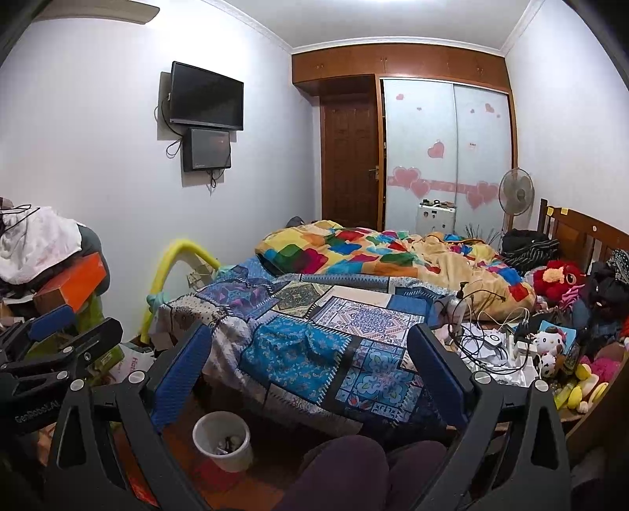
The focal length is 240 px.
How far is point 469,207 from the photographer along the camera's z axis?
2094mm

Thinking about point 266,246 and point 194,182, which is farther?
point 194,182

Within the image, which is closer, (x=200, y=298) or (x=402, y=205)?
(x=200, y=298)

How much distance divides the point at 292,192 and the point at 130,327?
2.17 metres

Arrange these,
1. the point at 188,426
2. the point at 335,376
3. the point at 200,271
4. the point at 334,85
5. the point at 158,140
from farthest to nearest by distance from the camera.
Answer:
the point at 334,85, the point at 200,271, the point at 158,140, the point at 188,426, the point at 335,376

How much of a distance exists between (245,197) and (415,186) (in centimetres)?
164.8

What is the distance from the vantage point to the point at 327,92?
2666mm

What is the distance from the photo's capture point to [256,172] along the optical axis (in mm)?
2039

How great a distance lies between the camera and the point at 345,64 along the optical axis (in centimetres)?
203.2

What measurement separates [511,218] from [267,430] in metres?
2.52

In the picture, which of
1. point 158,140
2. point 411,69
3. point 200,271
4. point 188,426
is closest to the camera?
point 188,426

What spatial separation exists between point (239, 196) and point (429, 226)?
5.435 feet

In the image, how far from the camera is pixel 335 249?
1.24 meters

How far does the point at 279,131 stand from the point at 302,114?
653 millimetres

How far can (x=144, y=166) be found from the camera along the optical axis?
103.1cm

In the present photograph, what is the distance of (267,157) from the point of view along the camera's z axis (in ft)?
7.05

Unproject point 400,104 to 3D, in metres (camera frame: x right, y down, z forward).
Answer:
(0.888, -1.544, 2.034)

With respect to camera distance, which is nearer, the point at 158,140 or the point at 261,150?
the point at 158,140

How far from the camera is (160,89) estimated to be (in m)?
0.96

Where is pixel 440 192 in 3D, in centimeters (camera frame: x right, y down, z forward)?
(127.8, -64.0, 217.4)

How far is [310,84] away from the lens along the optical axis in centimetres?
235.9

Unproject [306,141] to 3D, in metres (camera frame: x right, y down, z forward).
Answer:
(-0.097, -1.452, 2.858)

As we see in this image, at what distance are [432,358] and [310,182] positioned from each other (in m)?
3.21
